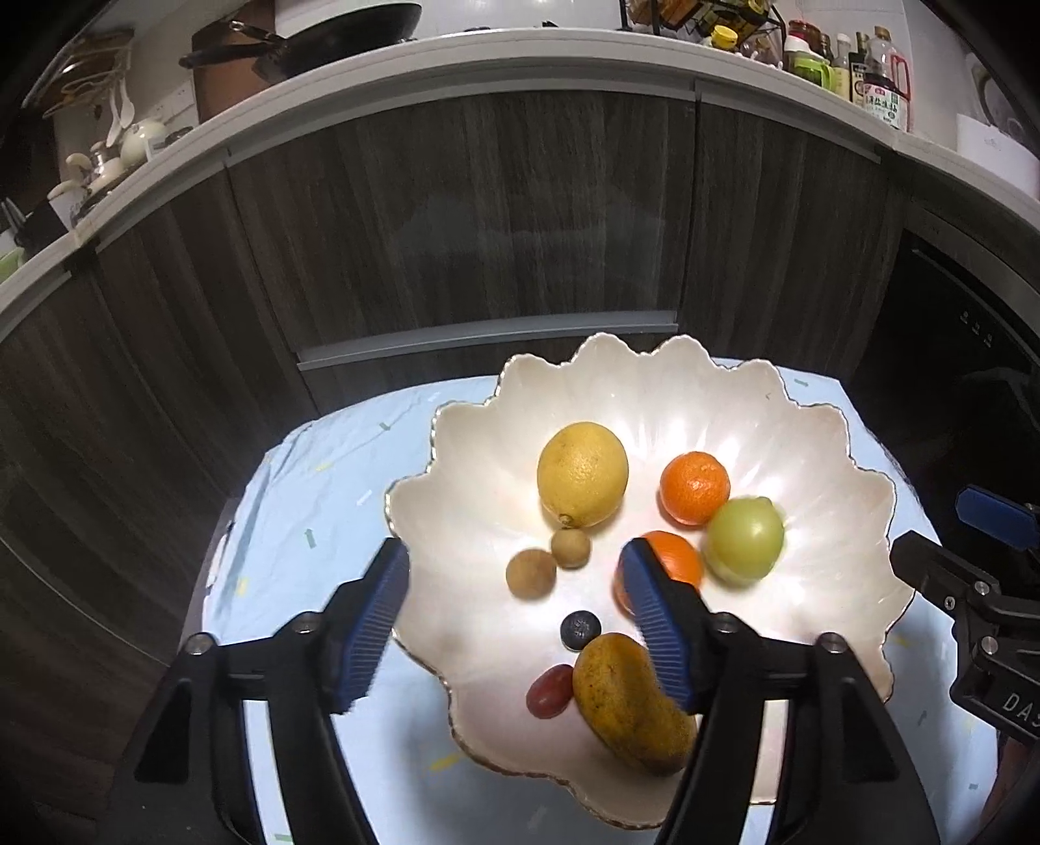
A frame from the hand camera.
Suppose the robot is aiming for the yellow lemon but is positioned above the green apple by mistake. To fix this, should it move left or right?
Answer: Left.
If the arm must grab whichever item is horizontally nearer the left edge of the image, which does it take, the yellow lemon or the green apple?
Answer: The yellow lemon.
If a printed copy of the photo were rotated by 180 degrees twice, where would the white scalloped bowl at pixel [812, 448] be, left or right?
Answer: Right.
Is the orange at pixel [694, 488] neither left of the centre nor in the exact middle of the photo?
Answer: Yes.
